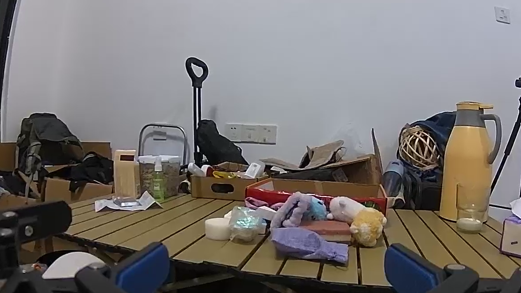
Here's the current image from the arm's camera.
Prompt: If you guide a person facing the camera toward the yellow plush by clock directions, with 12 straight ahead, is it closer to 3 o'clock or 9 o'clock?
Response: 9 o'clock

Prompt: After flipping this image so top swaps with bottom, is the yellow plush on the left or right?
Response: right

